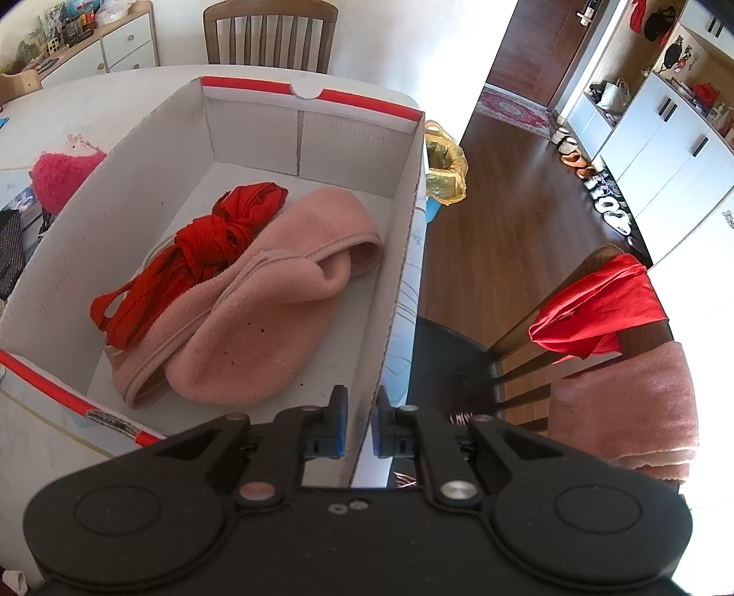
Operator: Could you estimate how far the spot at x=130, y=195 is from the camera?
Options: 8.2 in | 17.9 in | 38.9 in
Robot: 8.2 in
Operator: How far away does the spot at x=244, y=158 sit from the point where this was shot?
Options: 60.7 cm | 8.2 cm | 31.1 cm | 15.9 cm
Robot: 31.1 cm
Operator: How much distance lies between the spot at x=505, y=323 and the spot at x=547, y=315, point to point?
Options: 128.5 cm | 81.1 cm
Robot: 81.1 cm
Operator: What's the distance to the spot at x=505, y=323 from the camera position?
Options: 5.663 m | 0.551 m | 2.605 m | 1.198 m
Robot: 1.198 m
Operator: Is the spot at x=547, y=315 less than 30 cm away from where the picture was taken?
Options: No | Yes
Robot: No
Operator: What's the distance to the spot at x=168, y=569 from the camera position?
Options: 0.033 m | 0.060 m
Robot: 0.033 m
